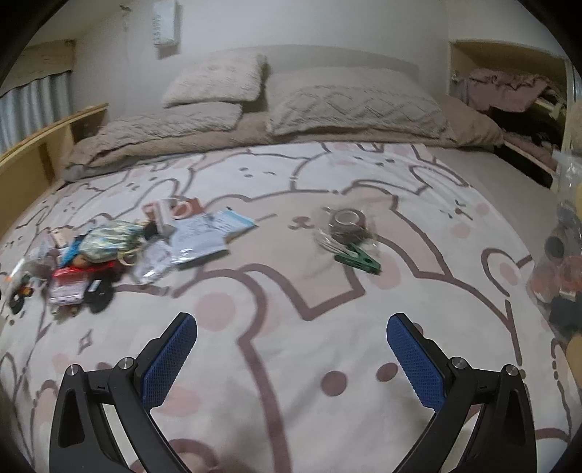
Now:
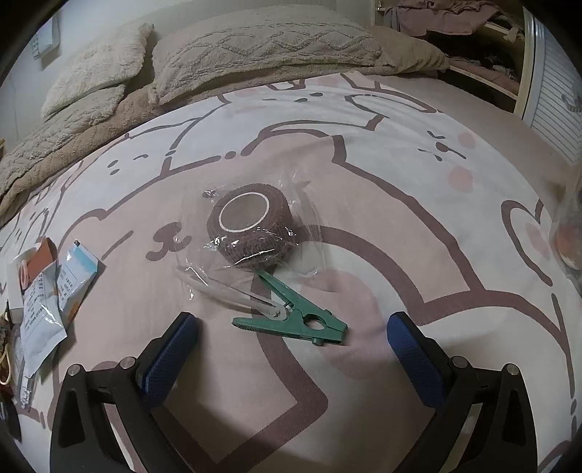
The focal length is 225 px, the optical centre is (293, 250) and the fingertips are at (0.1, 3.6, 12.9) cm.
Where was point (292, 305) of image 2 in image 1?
[360, 255]
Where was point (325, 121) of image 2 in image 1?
[391, 184]
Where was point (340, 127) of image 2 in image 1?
[399, 189]
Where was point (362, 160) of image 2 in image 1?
[405, 211]
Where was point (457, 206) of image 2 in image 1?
[450, 243]
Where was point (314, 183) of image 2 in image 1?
[377, 217]
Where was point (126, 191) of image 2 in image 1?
[263, 191]
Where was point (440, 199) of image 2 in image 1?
[441, 237]
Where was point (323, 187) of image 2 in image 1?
[381, 219]
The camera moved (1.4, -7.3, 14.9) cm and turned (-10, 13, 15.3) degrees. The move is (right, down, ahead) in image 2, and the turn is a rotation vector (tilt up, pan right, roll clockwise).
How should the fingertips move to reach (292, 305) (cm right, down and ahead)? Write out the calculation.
Same point in image 1: (360, 255)
Lens distortion: small
Corrected for the turn = (360, 255) rotated by (10, -13, -15.3) degrees = (302, 205)
Disparity in y = 205 - 305 = -100 px
Pixels from centre = 205 - 250 = -45 px
Depth = (focal length · move down - pixels from centre · move ahead) / disparity = (225 · (-7.3) - (-45) · 14.9) / (-100) = (-1642.5 - (-670.5)) / (-100) = -972 / (-100) = 9.7 cm
Right of the camera = (x - centre x) · depth / focal length = (292 - 293) · 9.7 / 225 = 0.0 cm
Down from the camera = (y - centre y) · depth / focal length = (305 - 250) · 9.7 / 225 = 2.4 cm
From the fingertips = (right, down, depth) - fingertips = (0.0, 2.4, 9.7) - (0.1, 3.6, 12.9) = (-0.1, -1.2, -3.2) cm
Would closing now pinch that exact spot? no
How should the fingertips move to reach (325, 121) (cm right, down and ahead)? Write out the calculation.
Same point in image 1: (391, 184)
Lens distortion: too large to triangulate
Depth ≈ 23.6 cm
Right of the camera ≈ 3.8 cm
Down from the camera ≈ -15.4 cm
From the fingertips = (right, down, depth) - fingertips = (3.8, -15.4, 23.6) - (0.1, 3.6, 12.9) = (3.7, -19.0, 10.7) cm
Would closing now pinch that exact spot? no
